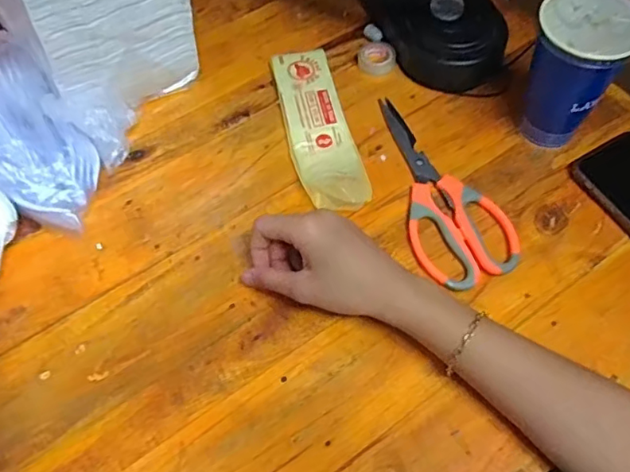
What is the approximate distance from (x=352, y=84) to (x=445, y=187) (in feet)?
0.495

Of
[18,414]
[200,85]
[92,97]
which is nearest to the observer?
[18,414]

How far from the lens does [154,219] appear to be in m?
0.476

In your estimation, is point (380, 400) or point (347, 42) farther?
point (347, 42)

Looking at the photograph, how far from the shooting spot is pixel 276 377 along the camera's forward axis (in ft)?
1.306

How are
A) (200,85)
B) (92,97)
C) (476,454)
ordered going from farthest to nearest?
(200,85)
(92,97)
(476,454)

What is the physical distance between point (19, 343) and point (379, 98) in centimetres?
36.7

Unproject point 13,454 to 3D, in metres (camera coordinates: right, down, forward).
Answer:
(-0.200, 0.147, 0.384)

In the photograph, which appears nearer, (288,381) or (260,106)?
(288,381)

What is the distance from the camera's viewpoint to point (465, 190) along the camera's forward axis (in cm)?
46.4

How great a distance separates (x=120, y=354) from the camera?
1.375ft

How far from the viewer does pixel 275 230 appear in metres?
0.406

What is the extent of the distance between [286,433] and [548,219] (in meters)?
0.274

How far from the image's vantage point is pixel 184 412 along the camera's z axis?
39.3 centimetres

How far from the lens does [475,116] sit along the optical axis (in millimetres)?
512

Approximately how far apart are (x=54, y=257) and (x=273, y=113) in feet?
0.738

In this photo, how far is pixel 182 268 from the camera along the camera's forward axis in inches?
17.75

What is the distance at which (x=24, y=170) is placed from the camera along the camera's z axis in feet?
1.504

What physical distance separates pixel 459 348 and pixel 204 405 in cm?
18.3

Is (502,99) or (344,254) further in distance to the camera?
(502,99)

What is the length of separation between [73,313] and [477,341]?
0.992 feet

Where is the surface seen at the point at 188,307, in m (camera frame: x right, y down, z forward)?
(-0.095, 0.056, 0.433)

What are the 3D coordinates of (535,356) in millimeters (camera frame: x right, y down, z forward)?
(147, 80, 351)
